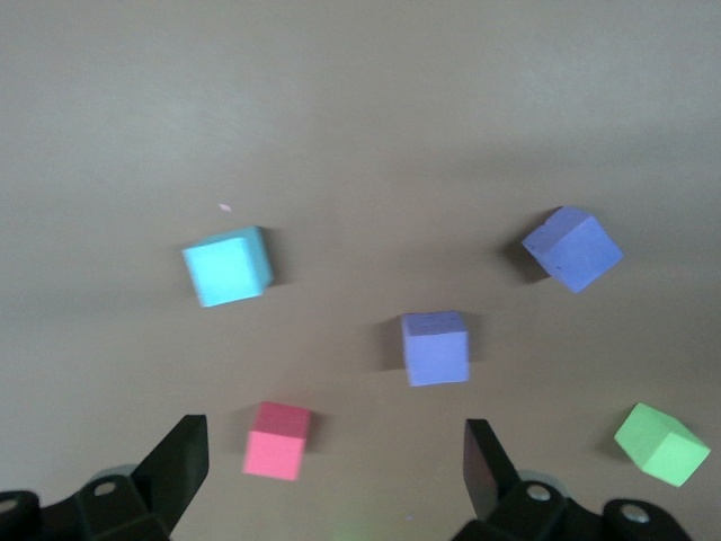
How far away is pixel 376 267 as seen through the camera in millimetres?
491

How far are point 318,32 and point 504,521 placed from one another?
43.9 cm

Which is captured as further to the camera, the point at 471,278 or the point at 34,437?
the point at 34,437

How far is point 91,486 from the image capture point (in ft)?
0.337

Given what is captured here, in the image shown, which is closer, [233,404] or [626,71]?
[626,71]

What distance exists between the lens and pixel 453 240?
48.4 centimetres

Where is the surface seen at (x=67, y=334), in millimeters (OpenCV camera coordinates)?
(-346, 69, 505)

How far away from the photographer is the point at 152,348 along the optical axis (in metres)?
0.514

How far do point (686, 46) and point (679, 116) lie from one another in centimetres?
6.5

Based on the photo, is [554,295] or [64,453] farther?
[64,453]

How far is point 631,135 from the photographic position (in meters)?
0.455

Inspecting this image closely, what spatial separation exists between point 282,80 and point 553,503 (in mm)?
427

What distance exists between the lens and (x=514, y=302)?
0.510 metres

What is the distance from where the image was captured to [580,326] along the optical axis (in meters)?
0.522

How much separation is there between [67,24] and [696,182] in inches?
25.95

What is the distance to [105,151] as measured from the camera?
44.4 centimetres

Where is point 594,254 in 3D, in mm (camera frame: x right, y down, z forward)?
(229, -21, 431)

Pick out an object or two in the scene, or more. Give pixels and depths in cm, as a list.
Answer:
- green block [662,445]: 50.3 cm
- light-blue cube [229,267]: 42.7 cm
- red cube [277,441]: 49.2 cm
